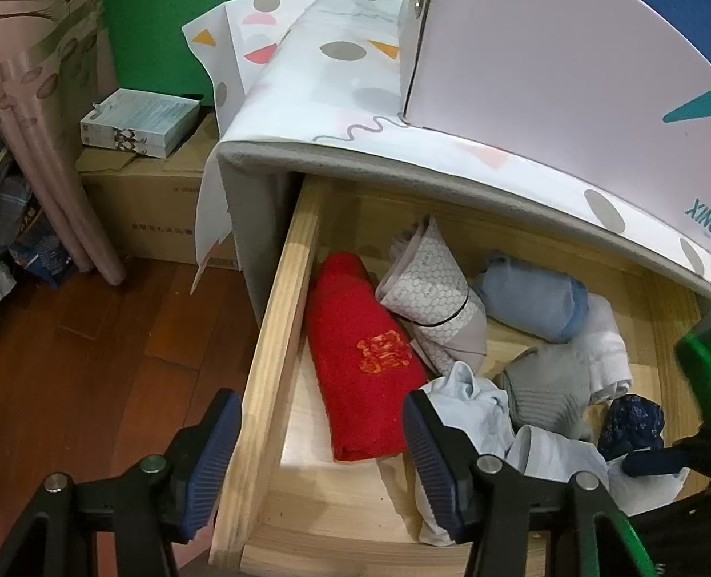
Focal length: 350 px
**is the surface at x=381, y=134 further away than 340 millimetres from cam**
no

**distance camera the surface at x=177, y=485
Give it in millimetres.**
around 63 millimetres

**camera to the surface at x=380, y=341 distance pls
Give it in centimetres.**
around 21 centimetres

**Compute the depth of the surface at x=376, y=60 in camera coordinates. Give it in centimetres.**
around 21 centimetres

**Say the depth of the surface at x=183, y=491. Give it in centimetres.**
around 6 centimetres

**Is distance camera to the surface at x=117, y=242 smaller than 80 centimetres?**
yes

